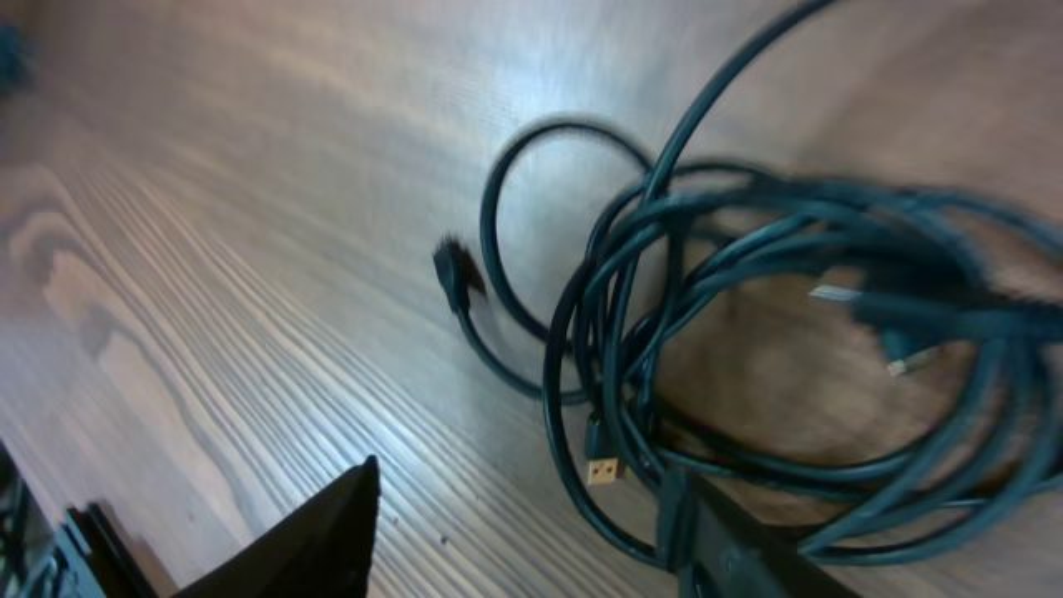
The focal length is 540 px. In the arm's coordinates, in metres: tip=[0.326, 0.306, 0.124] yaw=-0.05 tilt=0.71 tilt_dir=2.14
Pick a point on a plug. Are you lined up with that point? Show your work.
Plug: at (600, 449)
Where the gripper would land, going straight down: (674, 426)
Error right in the picture ≈ -0.028 m
Error up in the picture ≈ -0.009 m
Picture right, in the arm's axes = (cos(yaw), sin(yaw)) = (cos(-0.05), sin(-0.05)) = (0.999, -0.050)
Picture up, in the arm's axes = (-sin(yaw), cos(yaw)) = (0.050, 0.999)
Move = error right · picture right + error up · picture up = -0.028 · (0.999, -0.050) + (-0.009) · (0.050, 0.999) = (-0.028, -0.008) m
Goal = tip + move = (0.326, 0.306) + (-0.028, -0.008) = (0.298, 0.298) m
Length of the move = √((-0.028)² + (-0.008)²) = 0.029 m
Lined up (within 0.02 m)? 0.029 ≥ 0.02, so no
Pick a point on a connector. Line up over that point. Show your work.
Connector: at (455, 266)
Where the gripper would land, going straight down: (674, 426)
Error right in the picture ≈ -0.103 m
Error up in the picture ≈ 0.071 m
Picture right, in the arm's axes = (cos(yaw), sin(yaw)) = (cos(-0.05), sin(-0.05)) = (0.999, -0.050)
Picture up, in the arm's axes = (-sin(yaw), cos(yaw)) = (0.050, 0.999)
Move = error right · picture right + error up · picture up = -0.103 · (0.999, -0.050) + 0.071 · (0.050, 0.999) = (-0.099, 0.076) m
Goal = tip + move = (0.326, 0.306) + (-0.099, 0.076) = (0.227, 0.382) m
Length of the move = √((-0.099)² + 0.076²) = 0.125 m
Lined up before moving (within 0.02 m)? 0.125 ≥ 0.02, so no
